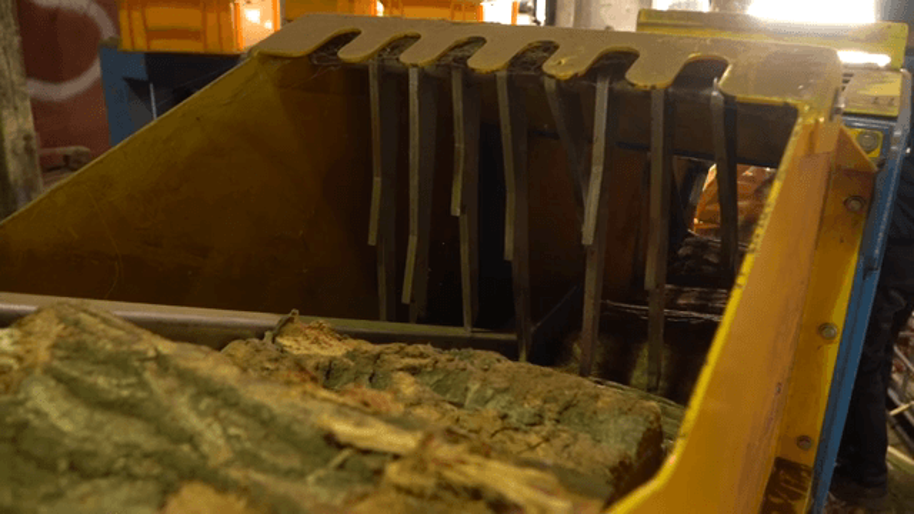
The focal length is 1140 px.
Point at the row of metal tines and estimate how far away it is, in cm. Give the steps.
Pixel: (516, 187)
Edges: (373, 170), (736, 210)
Size in pixels = √((736 − 373)² + (210 − 170)²) = 365 px
Physical size ≈ 78.5 cm
Distance = focal length × physical size / size in pixels = 1140 × 78.5 / 365 = 245.2 cm
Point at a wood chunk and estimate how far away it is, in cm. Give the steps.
Pixel: (486, 400)
Edges: (233, 344), (657, 447)
Size in pixels = √((657 − 233)² + (447 − 344)²) = 436 px
Physical size ≈ 66.0 cm
Distance = focal length × physical size / size in pixels = 1140 × 66.0 / 436 = 172.6 cm
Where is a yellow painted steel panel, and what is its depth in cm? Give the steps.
Pixel: (783, 32)
Edges: (640, 17), (906, 43)
Size in pixels = √((906 − 640)² + (43 − 17)²) = 267 px
Physical size ≈ 64.0 cm
Distance = focal length × physical size / size in pixels = 1140 × 64.0 / 267 = 273.3 cm
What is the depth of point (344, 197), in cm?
274.8
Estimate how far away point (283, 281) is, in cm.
264.3
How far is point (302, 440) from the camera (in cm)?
142.8
